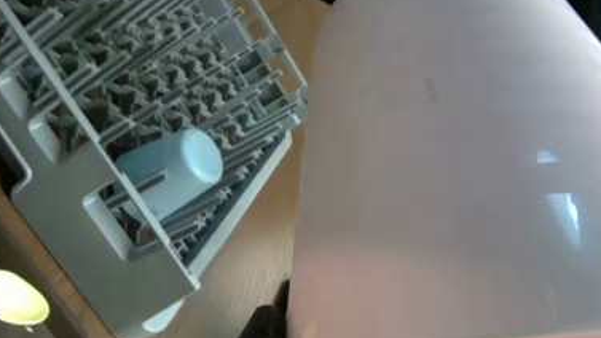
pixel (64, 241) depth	41.5 cm
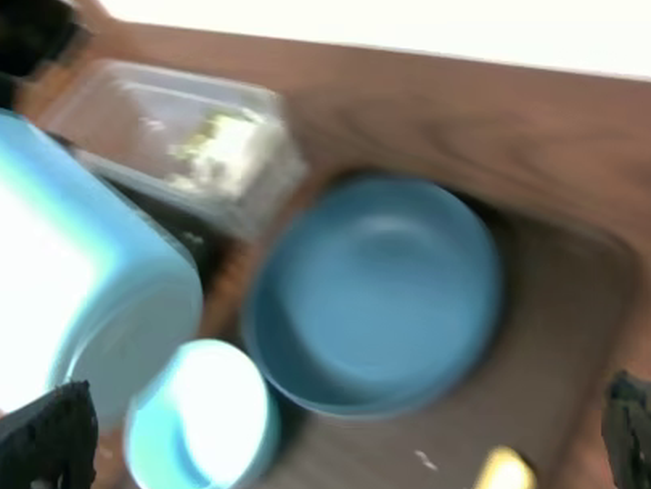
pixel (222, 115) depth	56.5 cm
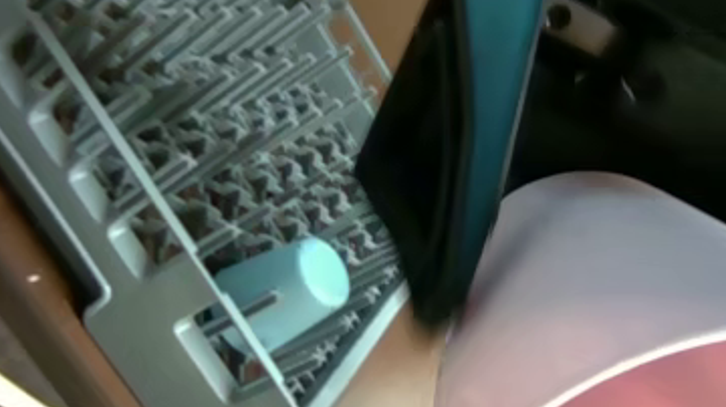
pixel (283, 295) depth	45.5 cm
